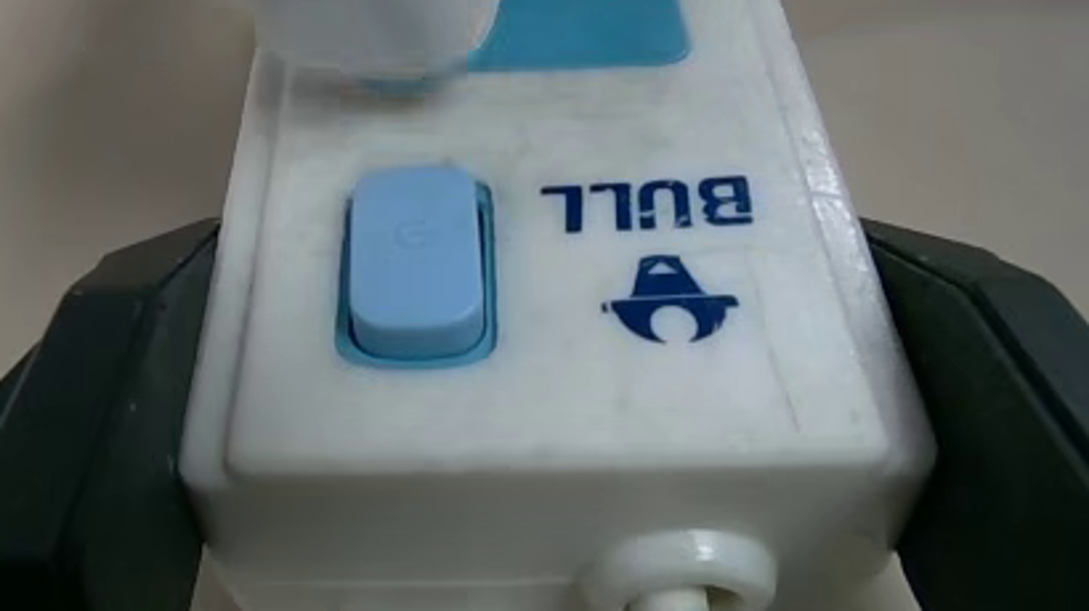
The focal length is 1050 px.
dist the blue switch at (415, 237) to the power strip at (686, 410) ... 1 in
